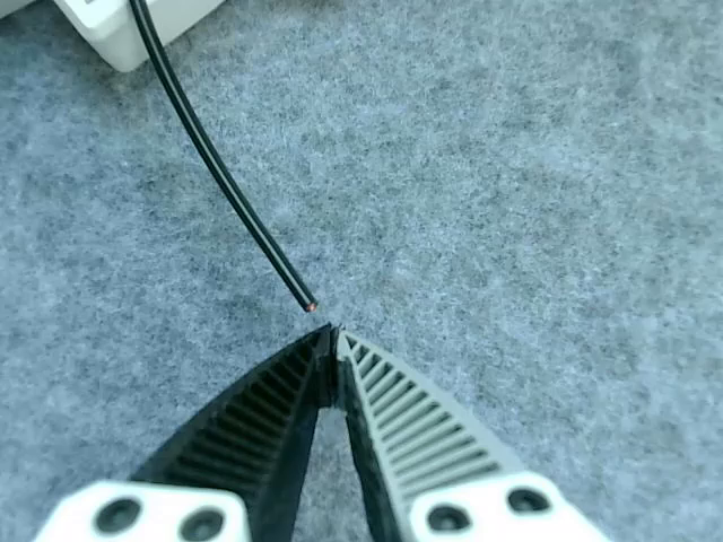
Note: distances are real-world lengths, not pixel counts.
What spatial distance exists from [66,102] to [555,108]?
0.500 ft

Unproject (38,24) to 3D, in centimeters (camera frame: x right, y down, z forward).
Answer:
(-10.3, -7.9, 16.2)

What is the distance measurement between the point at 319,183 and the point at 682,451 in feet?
0.43

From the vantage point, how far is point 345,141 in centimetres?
15.8

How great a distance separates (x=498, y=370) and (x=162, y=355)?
9.9 centimetres

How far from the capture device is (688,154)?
158 mm

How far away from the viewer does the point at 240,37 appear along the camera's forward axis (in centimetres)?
16.2

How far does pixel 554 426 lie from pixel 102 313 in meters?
0.14

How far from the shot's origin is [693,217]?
0.509 ft

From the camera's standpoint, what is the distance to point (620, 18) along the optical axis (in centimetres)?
16.4

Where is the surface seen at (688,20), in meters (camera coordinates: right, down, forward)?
(0.106, -0.081, 0.164)

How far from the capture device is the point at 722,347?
15.1 centimetres

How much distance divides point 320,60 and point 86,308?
10.4 centimetres

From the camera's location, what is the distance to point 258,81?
16.0 centimetres

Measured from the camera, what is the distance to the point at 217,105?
15.9 centimetres

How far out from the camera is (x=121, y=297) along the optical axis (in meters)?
0.15

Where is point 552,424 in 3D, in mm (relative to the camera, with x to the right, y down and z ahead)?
(55, 44, 148)

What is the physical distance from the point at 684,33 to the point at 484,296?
10.8 cm
